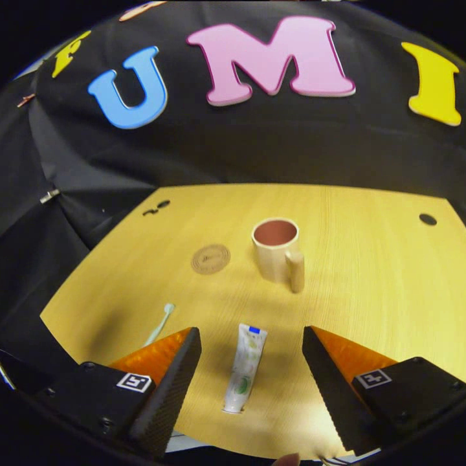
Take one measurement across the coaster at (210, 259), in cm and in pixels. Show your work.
Physical span ≈ 9.0 cm
Opposite edges: (192, 267), (228, 251)
Apparent span = √((228 - 192)² + (267 - 251)²) = 39 px
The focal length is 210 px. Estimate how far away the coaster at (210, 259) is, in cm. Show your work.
Depth = focal length · physical span / apparent span = 210 · 9.0 / 39 = 48.5 cm
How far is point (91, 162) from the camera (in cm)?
68.3
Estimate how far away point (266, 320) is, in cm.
31.1
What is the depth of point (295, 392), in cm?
20.3
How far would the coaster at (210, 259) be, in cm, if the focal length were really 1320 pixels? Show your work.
Depth = focal length · physical span / apparent span = 1320 · 9.0 / 39 = 304.6 cm
